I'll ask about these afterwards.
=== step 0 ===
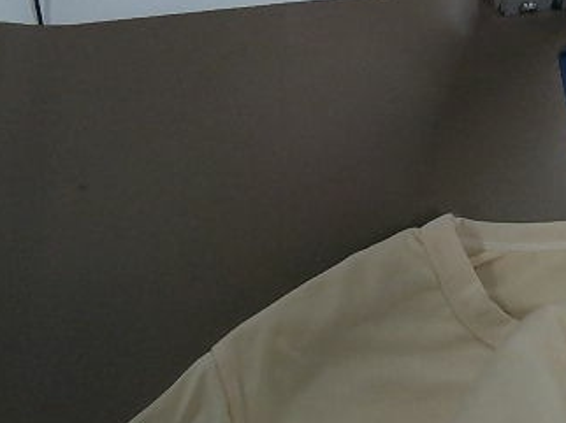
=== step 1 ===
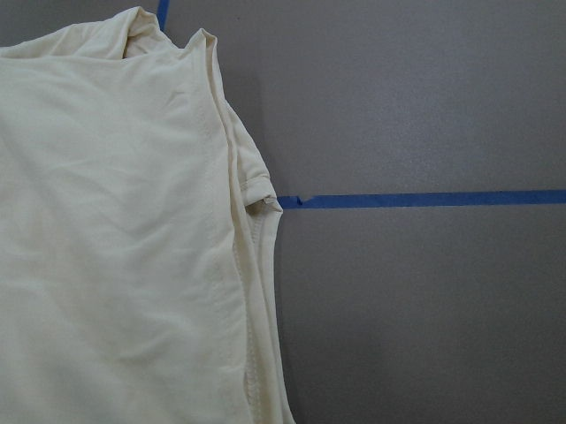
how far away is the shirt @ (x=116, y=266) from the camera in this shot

273 mm.

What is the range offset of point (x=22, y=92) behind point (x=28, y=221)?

59 mm.

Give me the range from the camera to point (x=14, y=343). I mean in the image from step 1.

254 mm.

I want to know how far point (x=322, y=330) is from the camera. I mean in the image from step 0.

402 mm.

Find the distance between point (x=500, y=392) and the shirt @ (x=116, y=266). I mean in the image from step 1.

247 mm.

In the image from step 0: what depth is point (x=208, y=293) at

423 mm.

